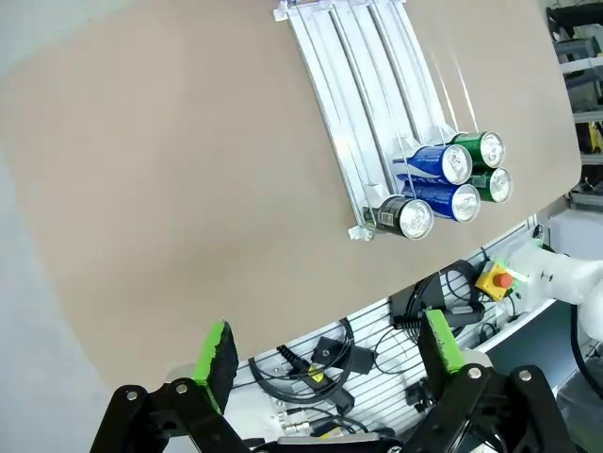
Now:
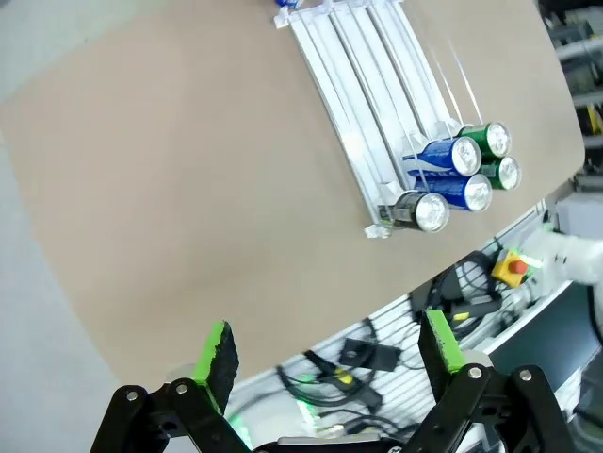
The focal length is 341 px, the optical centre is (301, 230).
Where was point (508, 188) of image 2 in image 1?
[497, 200]
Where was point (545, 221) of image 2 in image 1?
[534, 236]
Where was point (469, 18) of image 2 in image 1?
[475, 25]
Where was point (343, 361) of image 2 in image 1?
[315, 359]
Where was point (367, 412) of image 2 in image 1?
[336, 413]
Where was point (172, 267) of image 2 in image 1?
[151, 253]
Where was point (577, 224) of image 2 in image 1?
[567, 241]
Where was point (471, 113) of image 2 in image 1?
[467, 121]
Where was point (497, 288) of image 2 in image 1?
[480, 299]
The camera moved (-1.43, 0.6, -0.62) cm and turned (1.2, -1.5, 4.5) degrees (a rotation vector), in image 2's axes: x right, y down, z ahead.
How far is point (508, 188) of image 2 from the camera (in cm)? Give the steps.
Same point in image 1: (497, 200)
Lens distortion: too large to triangulate
Depth: about 43.1 cm
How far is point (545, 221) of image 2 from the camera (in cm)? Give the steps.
Same point in image 1: (534, 236)
Lens distortion: too large to triangulate
Depth: about 82.2 cm
